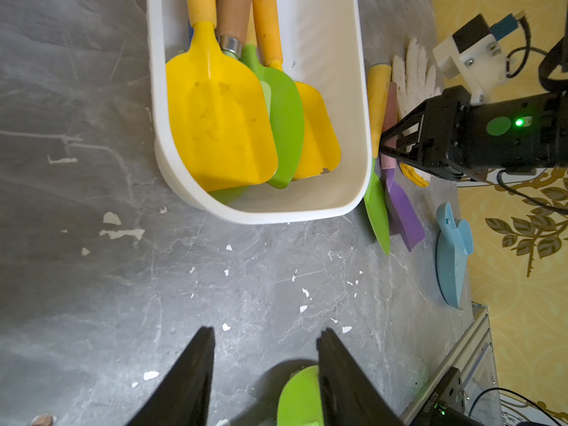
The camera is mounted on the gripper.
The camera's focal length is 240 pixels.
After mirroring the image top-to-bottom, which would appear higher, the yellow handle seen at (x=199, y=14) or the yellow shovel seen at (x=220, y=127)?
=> the yellow shovel
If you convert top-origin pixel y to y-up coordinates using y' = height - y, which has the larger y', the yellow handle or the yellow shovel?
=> the yellow handle
